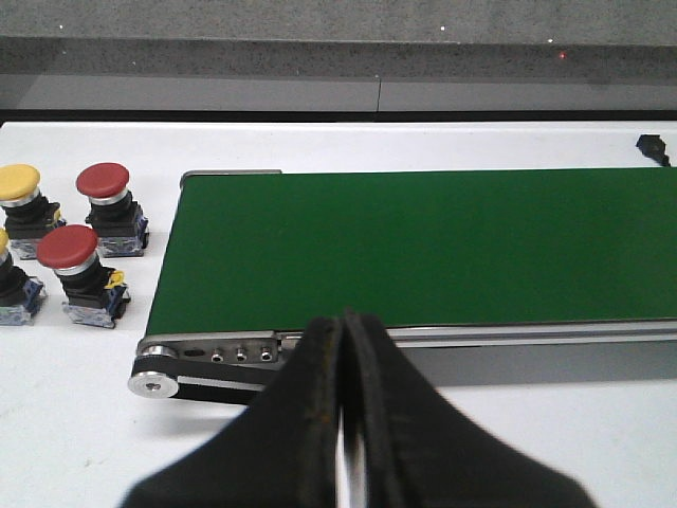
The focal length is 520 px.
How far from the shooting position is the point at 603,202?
39.8cm

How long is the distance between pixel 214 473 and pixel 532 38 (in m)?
0.571

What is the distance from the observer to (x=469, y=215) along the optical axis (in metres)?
0.384

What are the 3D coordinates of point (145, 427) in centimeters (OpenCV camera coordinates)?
(-12.4, 12.6, 33.5)

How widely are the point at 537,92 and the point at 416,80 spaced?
13.9 cm

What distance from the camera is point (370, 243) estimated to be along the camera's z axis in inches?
14.24

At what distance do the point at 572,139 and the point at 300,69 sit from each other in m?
0.308

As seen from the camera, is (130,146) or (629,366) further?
(130,146)

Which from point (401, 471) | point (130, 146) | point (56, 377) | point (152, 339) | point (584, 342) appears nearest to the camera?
point (401, 471)

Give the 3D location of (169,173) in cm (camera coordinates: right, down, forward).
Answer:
(-16.9, -5.7, 51.8)

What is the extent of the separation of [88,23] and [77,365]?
355mm

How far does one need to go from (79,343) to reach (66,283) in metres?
0.052

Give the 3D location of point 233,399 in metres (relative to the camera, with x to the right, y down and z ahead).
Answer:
(-0.064, 0.102, 0.313)

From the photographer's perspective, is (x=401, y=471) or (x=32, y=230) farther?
(x=32, y=230)

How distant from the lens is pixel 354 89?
1.866ft

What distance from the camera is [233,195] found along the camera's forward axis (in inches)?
15.53

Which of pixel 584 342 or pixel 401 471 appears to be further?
pixel 584 342

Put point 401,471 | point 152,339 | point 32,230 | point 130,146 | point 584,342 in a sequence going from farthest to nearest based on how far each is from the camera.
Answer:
point 130,146 → point 32,230 → point 584,342 → point 152,339 → point 401,471

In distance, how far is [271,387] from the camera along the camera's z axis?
0.270 ft

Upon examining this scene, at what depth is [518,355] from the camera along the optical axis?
0.381 meters

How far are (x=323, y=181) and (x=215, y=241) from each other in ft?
0.325

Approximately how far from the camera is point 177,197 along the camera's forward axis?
1.620ft

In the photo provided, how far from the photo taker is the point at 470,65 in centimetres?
54.8
